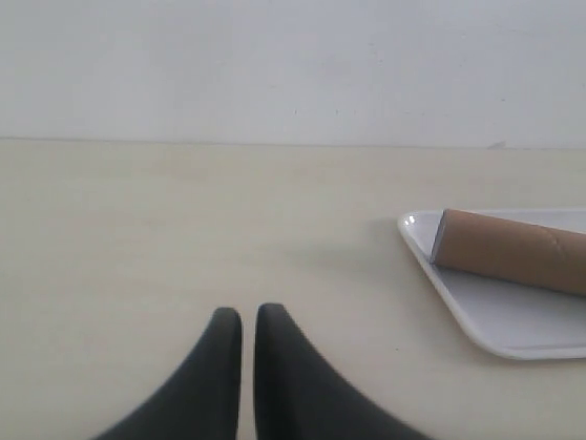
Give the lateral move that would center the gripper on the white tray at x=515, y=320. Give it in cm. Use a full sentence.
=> Taken left-right from the claw, the white tray at x=515, y=320 is located 20.1cm to the right.
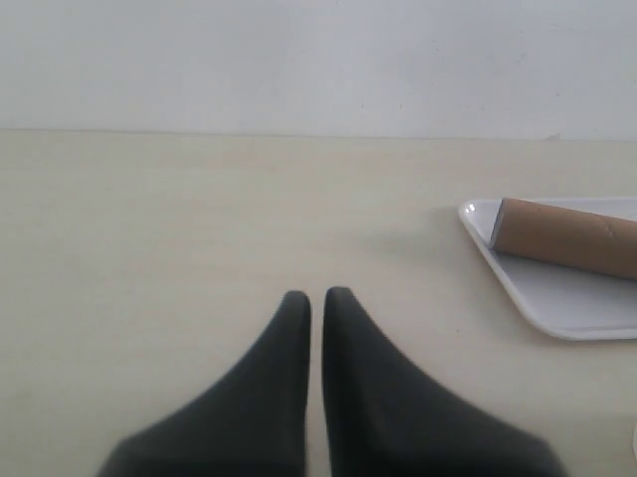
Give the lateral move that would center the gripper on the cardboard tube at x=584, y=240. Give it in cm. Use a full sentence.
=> Taken left-right from the claw, the cardboard tube at x=584, y=240 is located 21.9cm to the right.
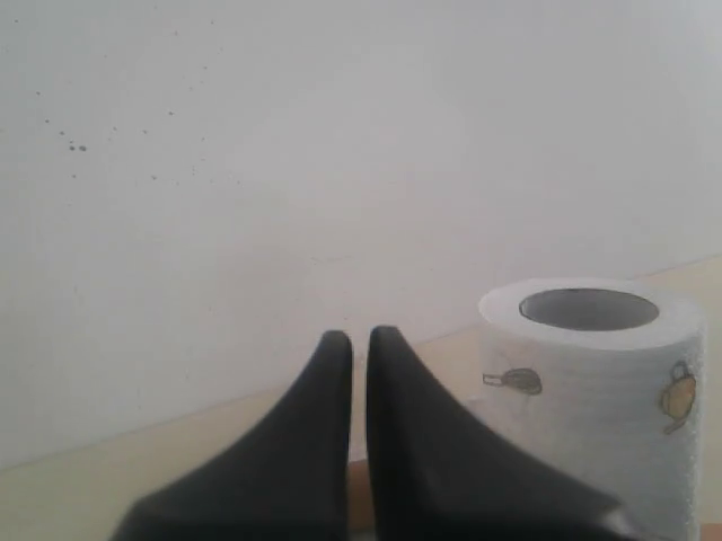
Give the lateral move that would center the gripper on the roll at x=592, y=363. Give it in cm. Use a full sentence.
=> Taken left-right from the claw, the roll at x=592, y=363 is located 7.6cm to the right.
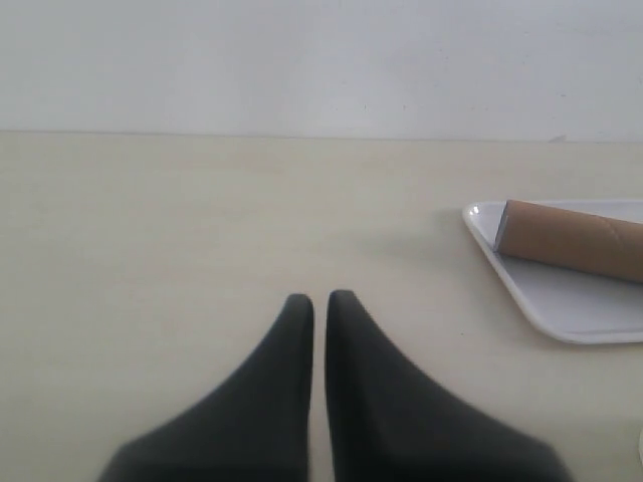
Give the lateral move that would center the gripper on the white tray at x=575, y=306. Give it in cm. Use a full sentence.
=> Taken left-right from the claw, the white tray at x=575, y=306 is located 20.1cm to the right.
